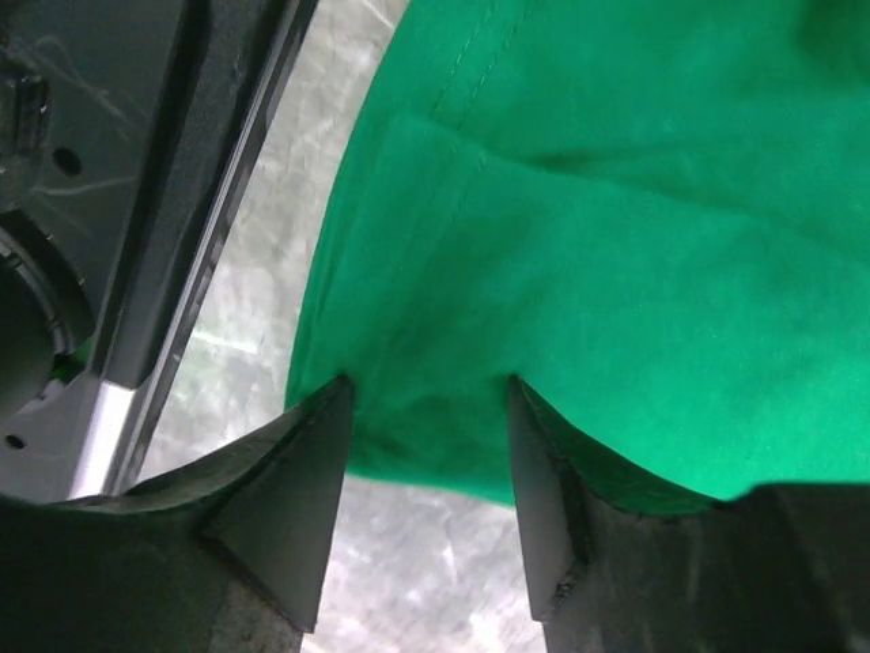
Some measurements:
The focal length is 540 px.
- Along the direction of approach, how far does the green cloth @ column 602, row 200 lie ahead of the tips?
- around 1.5 cm
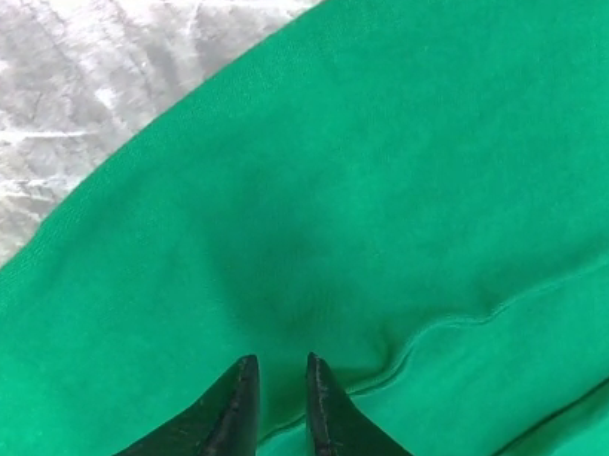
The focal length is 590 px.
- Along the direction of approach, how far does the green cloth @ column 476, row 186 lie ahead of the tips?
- around 3.7 cm
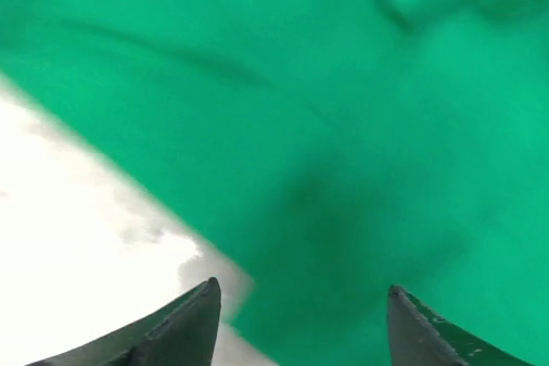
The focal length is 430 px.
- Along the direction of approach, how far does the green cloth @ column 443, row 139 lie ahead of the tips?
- around 11.5 cm
